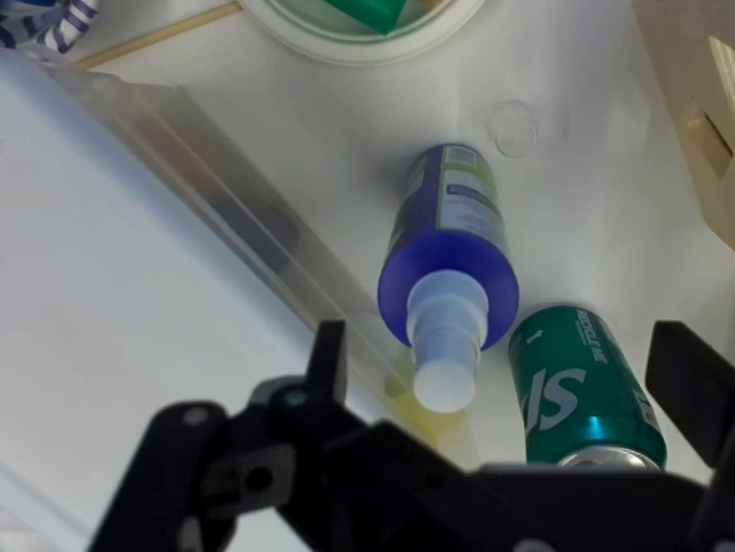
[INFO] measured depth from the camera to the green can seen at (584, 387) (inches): 10.7
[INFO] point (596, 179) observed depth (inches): 12.5
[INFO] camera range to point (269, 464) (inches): 4.5
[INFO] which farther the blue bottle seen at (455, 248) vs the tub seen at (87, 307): tub
